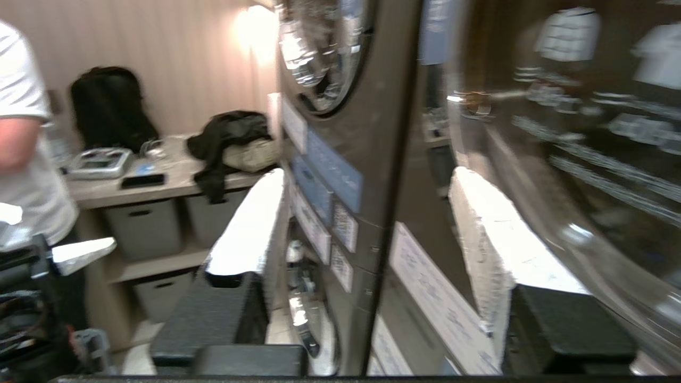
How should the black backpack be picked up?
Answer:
By its top handle or strap
For my depth test, please say which of the person at (21,160) and the shelf at (160,186) is the farther object.
Answer:
The shelf is farther.
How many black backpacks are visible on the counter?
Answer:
One
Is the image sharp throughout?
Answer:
No, much of the image is blurred, including the machine on the right.
What's the depth to the clothes at (228,140), in m?
Answer:
Maybe 1.30 m.
